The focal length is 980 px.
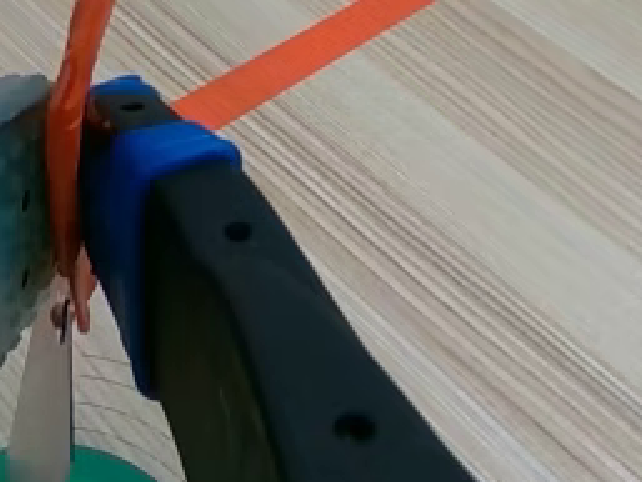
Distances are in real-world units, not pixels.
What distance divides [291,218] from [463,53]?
0.126 meters

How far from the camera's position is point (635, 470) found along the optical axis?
12.56 inches

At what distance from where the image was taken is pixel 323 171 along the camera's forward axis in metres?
0.361

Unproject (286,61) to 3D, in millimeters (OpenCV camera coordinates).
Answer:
(-14, -72, 390)

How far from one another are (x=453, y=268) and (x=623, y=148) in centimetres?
10.5

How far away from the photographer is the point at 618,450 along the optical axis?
32.2 centimetres

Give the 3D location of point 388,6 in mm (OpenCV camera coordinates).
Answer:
(29, -102, 427)

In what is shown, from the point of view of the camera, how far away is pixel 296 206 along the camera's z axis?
0.348m

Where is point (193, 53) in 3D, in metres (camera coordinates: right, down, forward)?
(-0.050, -0.074, 0.382)

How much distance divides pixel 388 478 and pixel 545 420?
10.51 inches

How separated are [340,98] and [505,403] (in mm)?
132

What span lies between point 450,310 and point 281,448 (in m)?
0.274

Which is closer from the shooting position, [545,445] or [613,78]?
[545,445]

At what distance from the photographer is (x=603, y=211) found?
38.3 cm

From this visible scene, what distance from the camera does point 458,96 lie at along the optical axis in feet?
1.323

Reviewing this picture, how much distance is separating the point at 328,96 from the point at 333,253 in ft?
0.250

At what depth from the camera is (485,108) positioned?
401mm

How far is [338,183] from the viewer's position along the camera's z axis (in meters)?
0.359

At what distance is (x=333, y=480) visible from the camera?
6.5 cm
